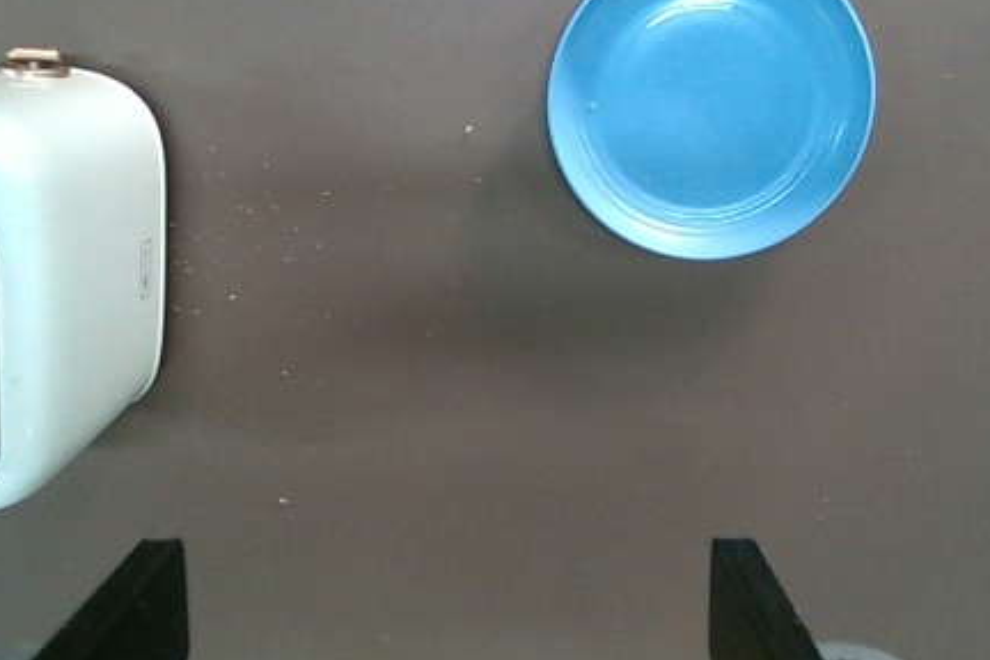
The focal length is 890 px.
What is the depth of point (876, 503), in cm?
63.1
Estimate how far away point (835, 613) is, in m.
0.654
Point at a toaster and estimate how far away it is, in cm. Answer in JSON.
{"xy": [33, 156], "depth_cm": 43.4}
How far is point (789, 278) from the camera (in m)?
0.593
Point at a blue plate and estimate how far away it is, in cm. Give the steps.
Pixel: (711, 104)
Opposite edges: (548, 97), (874, 97)
Size in the image = 874 - 548 = 326 px
Real size ≈ 19.7 cm
Distance from the camera = focal length · real size / size in the image = 890 · 19.7 / 326 = 53.8 cm
